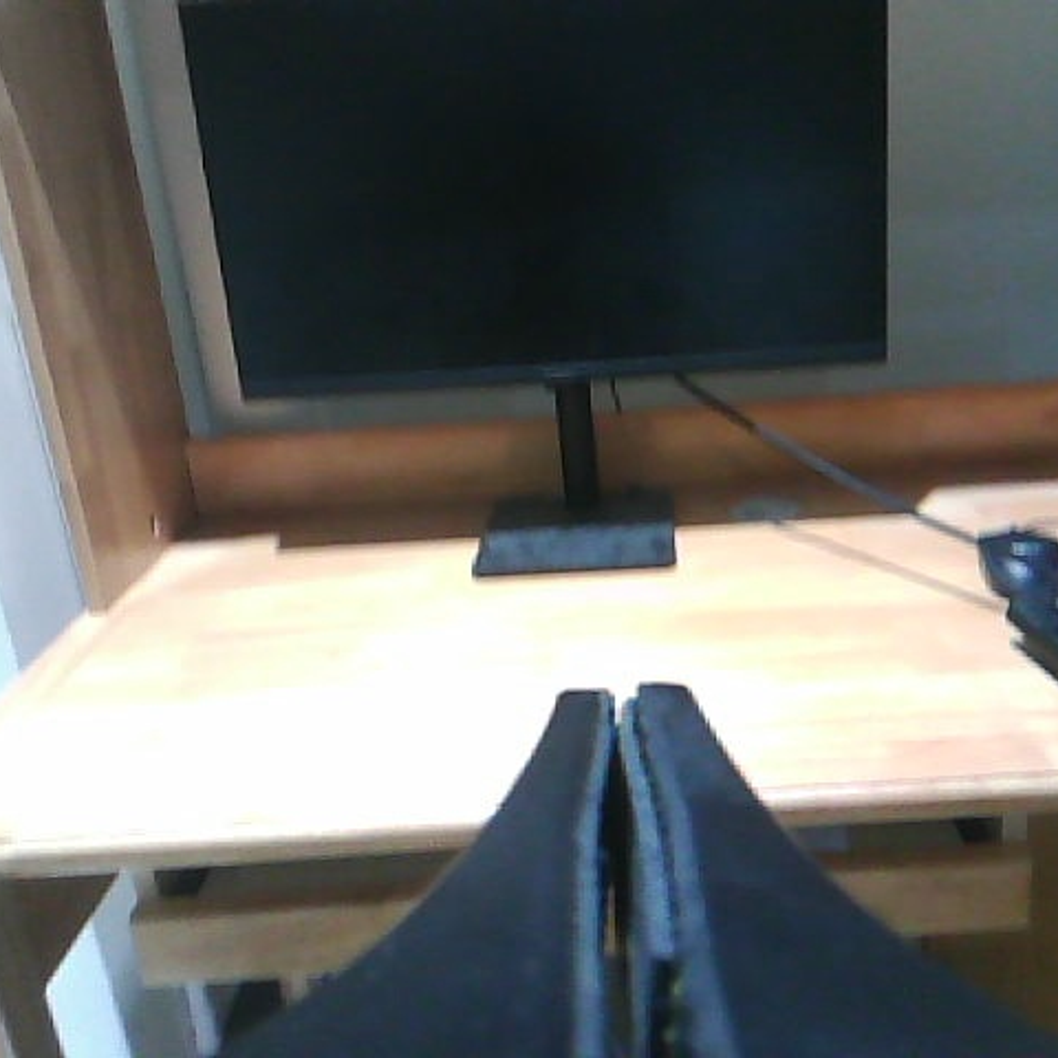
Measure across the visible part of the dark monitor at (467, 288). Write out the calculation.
Physical size ≈ 53.2 cm
Opposite edges: (223, 288), (887, 288)
Size in the image = 887 - 223 = 664 px
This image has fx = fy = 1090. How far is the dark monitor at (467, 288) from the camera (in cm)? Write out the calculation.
Distance = focal length * physical size / size in the image = 1090 * 53.2 / 664 = 87.3 cm
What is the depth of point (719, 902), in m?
0.07
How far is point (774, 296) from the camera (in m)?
0.89
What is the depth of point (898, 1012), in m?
0.06
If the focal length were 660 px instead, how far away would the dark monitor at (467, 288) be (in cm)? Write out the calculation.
Distance = focal length * physical size / size in the image = 660 * 53.2 / 664 = 52.9 cm
